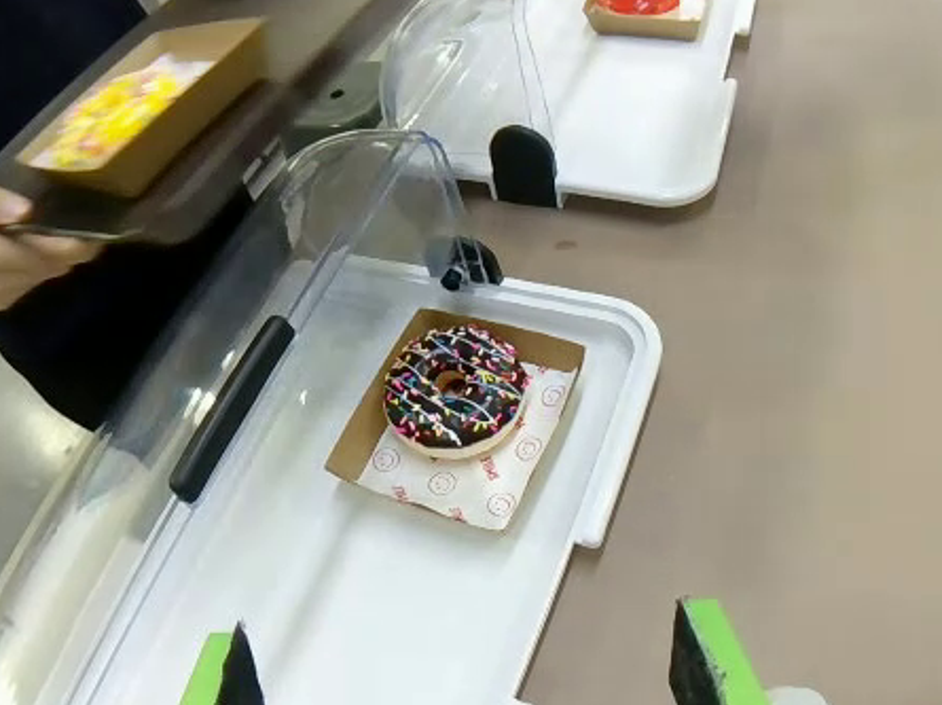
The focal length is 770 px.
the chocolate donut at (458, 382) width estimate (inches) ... 4
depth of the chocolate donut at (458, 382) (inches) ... 20
